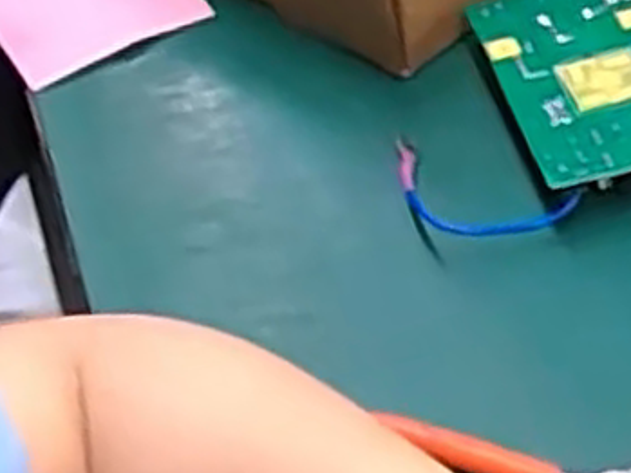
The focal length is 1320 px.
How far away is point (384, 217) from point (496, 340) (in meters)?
0.066

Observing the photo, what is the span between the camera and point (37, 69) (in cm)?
56.1

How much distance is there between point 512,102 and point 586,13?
0.054m

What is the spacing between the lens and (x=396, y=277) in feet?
1.499

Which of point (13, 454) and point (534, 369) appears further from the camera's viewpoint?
point (534, 369)

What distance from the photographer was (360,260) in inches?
18.24

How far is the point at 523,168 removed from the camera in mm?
470

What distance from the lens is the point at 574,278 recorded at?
1.461 ft

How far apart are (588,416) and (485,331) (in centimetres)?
4.8

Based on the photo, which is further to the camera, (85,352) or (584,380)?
(584,380)

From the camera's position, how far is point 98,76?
556mm

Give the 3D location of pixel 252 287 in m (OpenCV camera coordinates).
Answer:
(-0.022, 0.018, 0.463)

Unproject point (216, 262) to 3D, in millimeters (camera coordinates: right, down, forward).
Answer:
(-35, 9, 478)

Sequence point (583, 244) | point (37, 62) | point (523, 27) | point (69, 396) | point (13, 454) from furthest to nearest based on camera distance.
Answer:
point (37, 62) → point (523, 27) → point (583, 244) → point (69, 396) → point (13, 454)

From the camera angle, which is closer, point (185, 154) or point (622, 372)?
point (622, 372)

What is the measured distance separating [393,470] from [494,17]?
0.244 m

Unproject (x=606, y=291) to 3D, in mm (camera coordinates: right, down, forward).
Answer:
(98, 19, 438)

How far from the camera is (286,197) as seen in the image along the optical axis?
1.609 feet

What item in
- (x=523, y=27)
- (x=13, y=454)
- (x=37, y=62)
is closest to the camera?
(x=13, y=454)

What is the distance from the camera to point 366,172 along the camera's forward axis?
0.490m

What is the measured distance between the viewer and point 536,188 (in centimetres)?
46.1

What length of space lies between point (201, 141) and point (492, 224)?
13.2cm

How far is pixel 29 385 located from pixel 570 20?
25.8 centimetres
